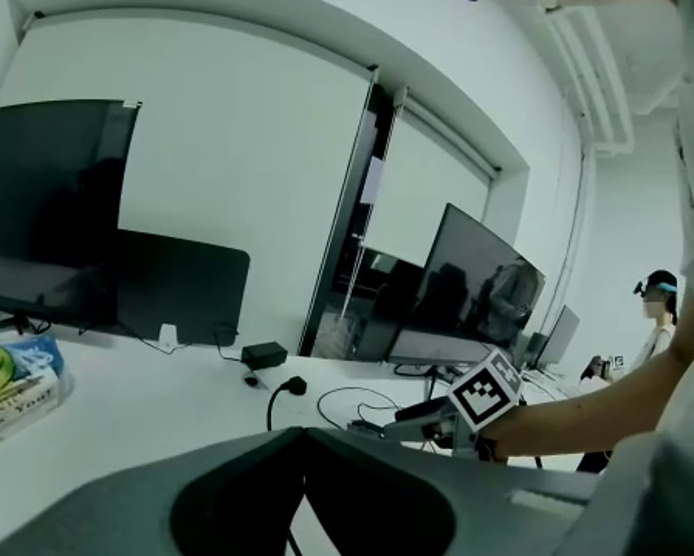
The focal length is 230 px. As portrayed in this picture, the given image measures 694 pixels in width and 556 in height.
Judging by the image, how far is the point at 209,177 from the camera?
22.71 inches

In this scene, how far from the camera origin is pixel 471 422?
243 mm

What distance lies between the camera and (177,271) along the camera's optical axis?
1.364ft

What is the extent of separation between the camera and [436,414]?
0.289 m

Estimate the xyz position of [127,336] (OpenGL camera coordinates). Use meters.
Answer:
(-0.504, -0.123, -0.384)

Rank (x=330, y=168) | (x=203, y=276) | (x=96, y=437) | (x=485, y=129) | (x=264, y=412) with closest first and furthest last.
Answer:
(x=96, y=437)
(x=264, y=412)
(x=203, y=276)
(x=330, y=168)
(x=485, y=129)

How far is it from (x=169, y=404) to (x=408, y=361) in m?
0.525

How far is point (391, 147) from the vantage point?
885 millimetres

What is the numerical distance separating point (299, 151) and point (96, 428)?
81.8 cm

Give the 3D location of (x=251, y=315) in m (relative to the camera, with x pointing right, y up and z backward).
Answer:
(-0.310, -0.118, -0.713)

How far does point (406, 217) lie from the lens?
98.0 cm

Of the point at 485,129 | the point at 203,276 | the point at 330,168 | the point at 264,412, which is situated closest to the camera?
the point at 264,412

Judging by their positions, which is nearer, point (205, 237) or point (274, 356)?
point (274, 356)

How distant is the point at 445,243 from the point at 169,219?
0.704 m

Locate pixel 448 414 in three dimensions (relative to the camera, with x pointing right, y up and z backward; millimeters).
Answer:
(140, -173, -272)

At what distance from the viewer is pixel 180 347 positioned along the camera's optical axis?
1.451 ft

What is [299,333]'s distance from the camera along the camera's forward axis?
2.672 feet

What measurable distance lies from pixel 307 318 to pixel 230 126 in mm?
667

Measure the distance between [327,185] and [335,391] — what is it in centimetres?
61.9

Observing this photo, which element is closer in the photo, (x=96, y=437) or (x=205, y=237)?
(x=96, y=437)

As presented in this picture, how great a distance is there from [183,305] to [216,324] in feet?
0.285

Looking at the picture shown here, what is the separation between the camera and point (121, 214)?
46.9 centimetres
